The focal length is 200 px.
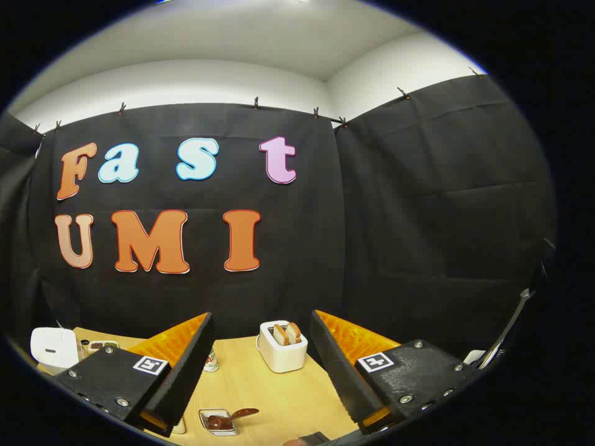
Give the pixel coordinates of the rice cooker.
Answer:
(54, 348)

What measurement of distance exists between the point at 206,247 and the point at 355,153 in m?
0.911

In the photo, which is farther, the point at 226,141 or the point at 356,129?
the point at 356,129

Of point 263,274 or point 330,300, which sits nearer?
point 263,274

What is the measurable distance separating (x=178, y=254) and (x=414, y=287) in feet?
3.216

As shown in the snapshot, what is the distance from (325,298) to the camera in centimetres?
97.2

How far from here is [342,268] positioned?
1007mm

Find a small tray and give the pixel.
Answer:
[218,421]

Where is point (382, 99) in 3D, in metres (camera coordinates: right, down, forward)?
(0.618, -0.914, 0.983)

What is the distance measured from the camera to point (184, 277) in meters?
0.702

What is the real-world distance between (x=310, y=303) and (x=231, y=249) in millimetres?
511

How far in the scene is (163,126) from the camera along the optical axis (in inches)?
25.50

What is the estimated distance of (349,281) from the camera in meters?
0.940

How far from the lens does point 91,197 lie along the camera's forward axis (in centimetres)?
50.0

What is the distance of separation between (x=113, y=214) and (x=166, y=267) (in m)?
0.360

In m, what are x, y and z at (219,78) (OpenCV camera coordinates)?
(-0.432, -1.064, 0.872)

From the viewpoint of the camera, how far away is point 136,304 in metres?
0.595

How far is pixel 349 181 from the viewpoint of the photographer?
40.18 inches

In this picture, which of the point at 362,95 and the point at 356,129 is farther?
the point at 362,95
